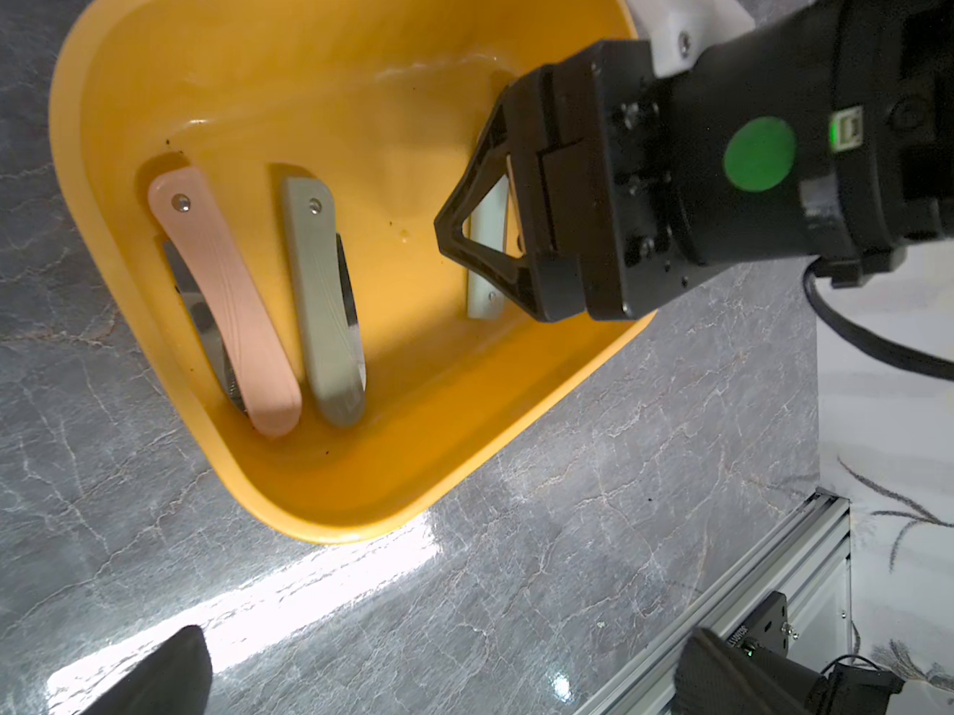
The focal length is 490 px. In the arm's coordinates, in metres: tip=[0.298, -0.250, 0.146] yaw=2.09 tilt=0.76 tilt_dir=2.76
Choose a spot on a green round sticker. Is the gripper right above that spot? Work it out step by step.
Green round sticker: pixel (761, 152)
Going straight down, the gripper lands at: (244, 503)
Gap right in the picture ≈ 0.075 m
Gap up in the picture ≈ 0.100 m
Picture right, in the arm's axes = (cos(yaw), sin(yaw)) = (cos(2.09), sin(2.09)) = (-0.496, 0.868)
Picture up, in the arm's axes = (-sin(yaw), cos(yaw)) = (-0.868, -0.496)
Move = gap right × picture right + gap up × picture up = 0.075 × (-0.496, 0.868) + 0.100 × (-0.868, -0.496) = (-0.124, 0.015) m
Goal = tip + move = (0.298, -0.250) + (-0.124, 0.015) = (0.174, -0.235) m
Distance to move = √((-0.124)² + 0.015²) = 0.125 m
Lined up (within 0.02 m)? 0.125 ≥ 0.02, so no
